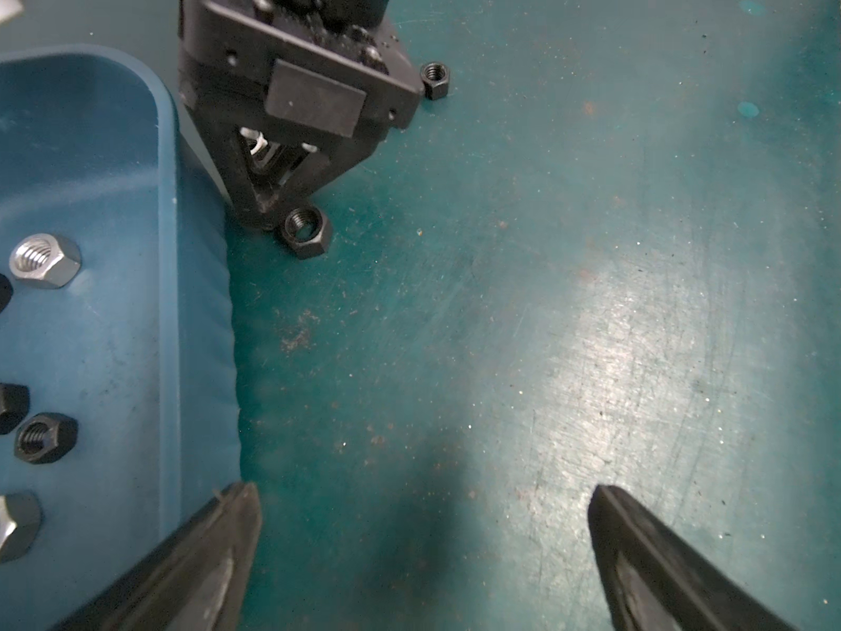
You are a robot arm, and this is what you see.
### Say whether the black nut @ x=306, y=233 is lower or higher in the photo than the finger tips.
The black nut @ x=306, y=233 is higher in the photo.

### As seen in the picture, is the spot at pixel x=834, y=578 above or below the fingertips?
The spot at pixel x=834, y=578 appears below the fingertips in the picture.

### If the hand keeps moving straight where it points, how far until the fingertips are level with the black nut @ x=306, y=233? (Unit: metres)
It's 0.122m.

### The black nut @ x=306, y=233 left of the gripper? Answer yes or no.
Yes

